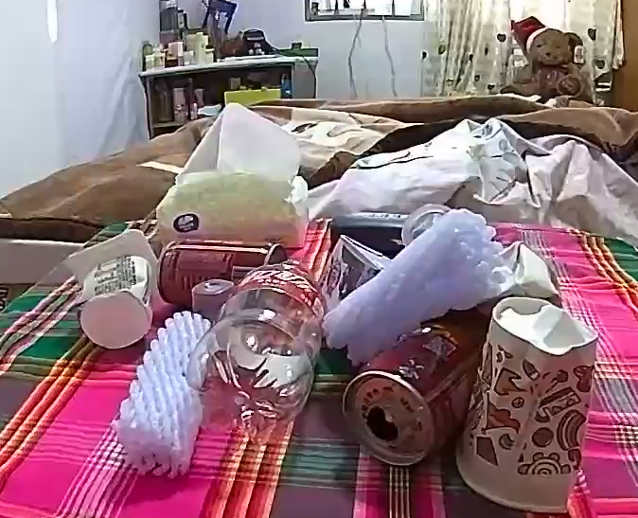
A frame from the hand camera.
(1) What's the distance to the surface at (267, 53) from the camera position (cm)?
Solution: about 257.5 centimetres
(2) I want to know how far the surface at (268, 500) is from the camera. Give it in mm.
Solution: about 236 millimetres
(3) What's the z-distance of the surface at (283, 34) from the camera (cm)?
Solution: about 275.7 centimetres
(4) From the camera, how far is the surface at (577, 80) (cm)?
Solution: about 244.2 centimetres
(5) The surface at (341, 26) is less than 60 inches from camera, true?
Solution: no
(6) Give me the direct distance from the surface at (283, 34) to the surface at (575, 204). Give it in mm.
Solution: about 2212 millimetres
